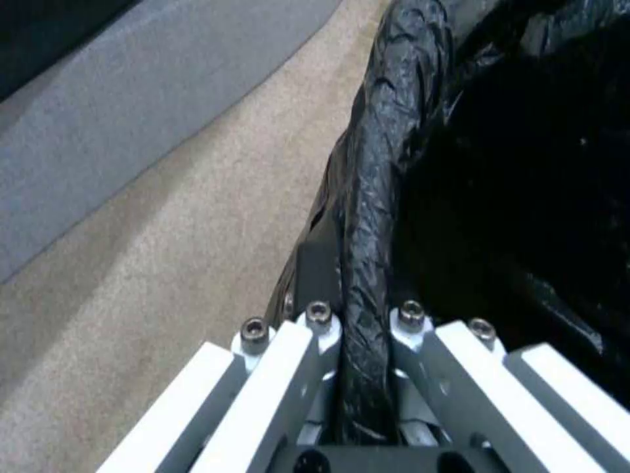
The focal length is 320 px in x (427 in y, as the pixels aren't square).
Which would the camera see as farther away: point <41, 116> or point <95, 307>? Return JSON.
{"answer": "point <95, 307>"}
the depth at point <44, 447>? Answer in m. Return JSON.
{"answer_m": 0.345}
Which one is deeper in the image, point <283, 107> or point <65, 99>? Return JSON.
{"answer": "point <283, 107>"}
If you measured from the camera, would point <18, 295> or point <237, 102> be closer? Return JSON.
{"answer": "point <18, 295>"}
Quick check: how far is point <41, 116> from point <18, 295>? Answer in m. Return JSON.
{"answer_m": 0.185}
